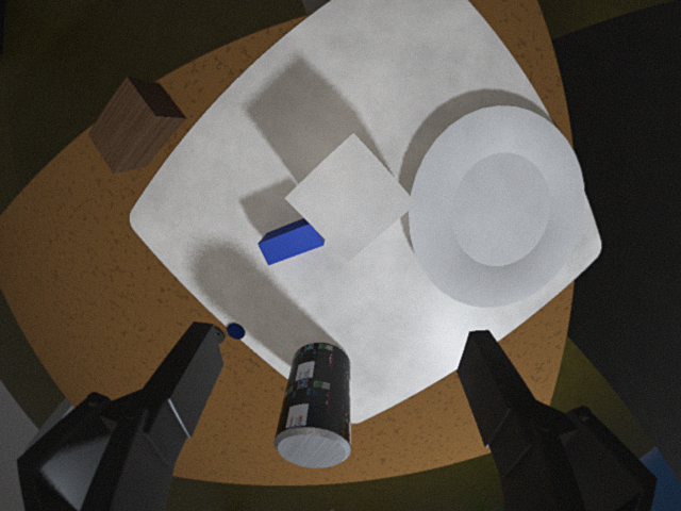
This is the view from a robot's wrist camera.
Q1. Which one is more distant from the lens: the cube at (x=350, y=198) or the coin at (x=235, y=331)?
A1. The coin

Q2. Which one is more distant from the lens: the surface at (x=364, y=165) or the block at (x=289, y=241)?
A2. The block at (x=289, y=241)

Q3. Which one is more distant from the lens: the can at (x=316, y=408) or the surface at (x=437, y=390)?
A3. The surface at (x=437, y=390)

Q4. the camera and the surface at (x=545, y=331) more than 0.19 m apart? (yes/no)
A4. Yes

